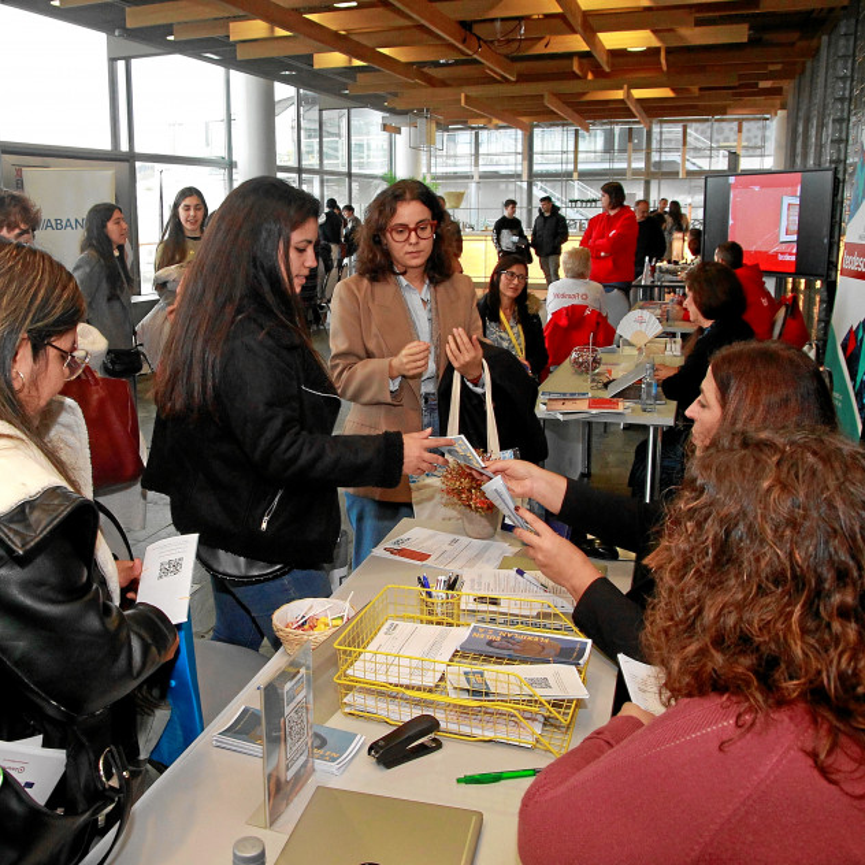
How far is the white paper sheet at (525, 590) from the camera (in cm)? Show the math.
Edges: (463, 578), (570, 598)
True size parallel to the image plane ≈ 23.4 cm
Size in pixels = √((570 − 463)² + (598 − 578)²) = 109 px
Focal length ≈ 910 px
Depth = focal length × true size / size in pixels = 910 × 23.4 / 109 = 195.4 cm
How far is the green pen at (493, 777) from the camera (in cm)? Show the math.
Edges: (456, 781), (538, 773)
True size parallel to the image plane ≈ 12.4 cm
Size in pixels = √((538 − 456)² + (781 − 773)²) = 82 px
Depth = focal length × true size / size in pixels = 910 × 12.4 / 82 = 137.6 cm
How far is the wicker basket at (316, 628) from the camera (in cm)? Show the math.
Edges: (275, 634), (350, 604)
True size parallel to the image plane ≈ 16.2 cm
Size in pixels = √((350 − 275)² + (634 − 604)²) = 81 px
Depth = focal length × true size / size in pixels = 910 × 16.2 / 81 = 182.0 cm
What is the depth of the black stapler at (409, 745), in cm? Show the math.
Edges: (370, 757), (439, 722)
True size parallel to the image plane ≈ 12.1 cm
Size in pixels = √((439 − 370)² + (757 − 722)²) = 77 px
Depth = focal length × true size / size in pixels = 910 × 12.1 / 77 = 143.0 cm
